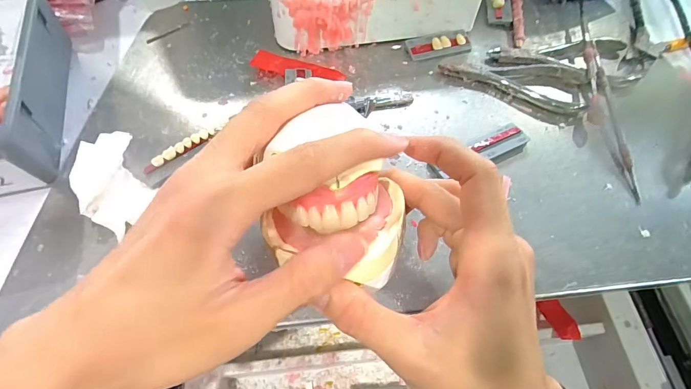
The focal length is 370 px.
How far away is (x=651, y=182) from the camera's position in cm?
28.4

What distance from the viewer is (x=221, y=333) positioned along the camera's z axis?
0.138 meters

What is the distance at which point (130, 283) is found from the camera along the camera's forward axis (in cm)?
12.9

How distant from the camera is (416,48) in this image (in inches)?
13.44

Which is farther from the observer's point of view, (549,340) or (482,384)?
(549,340)

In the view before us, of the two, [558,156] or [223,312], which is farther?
[558,156]

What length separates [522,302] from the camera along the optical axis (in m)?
0.157

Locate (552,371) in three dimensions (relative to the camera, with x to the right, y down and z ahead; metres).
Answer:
(0.219, 0.188, 0.390)

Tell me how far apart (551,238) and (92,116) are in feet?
1.200

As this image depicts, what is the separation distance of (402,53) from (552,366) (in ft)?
1.171

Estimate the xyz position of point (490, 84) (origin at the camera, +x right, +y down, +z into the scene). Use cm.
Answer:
(12.9, -9.8, 32.7)

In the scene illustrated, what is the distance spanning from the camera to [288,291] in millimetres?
140

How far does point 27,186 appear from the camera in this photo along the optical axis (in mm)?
262

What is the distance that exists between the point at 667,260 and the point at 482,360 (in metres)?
0.199

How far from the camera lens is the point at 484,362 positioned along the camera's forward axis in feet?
0.505

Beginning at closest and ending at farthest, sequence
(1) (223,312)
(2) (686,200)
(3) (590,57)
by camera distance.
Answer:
1. (1) (223,312)
2. (2) (686,200)
3. (3) (590,57)

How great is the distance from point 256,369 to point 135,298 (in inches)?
10.16

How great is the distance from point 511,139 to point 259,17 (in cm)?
26.2

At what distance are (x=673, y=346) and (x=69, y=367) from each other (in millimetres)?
524

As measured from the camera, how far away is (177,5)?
14.64 inches

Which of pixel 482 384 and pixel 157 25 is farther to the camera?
pixel 157 25

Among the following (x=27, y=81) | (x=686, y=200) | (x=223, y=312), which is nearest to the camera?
(x=223, y=312)

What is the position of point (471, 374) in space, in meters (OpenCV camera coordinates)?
(0.053, 0.076, 0.155)
